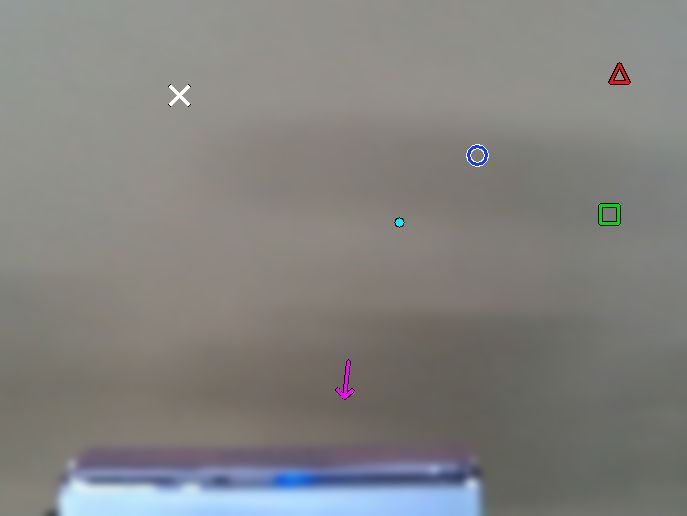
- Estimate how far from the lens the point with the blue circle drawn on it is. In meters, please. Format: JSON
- {"result_m": 0.302}
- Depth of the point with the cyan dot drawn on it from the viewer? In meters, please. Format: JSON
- {"result_m": 0.308}
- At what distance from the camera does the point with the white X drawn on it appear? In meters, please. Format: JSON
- {"result_m": 0.287}
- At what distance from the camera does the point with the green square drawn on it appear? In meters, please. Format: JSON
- {"result_m": 0.313}
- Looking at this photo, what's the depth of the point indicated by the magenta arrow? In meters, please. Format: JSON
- {"result_m": 0.328}
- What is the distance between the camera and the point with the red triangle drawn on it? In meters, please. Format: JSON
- {"result_m": 0.297}
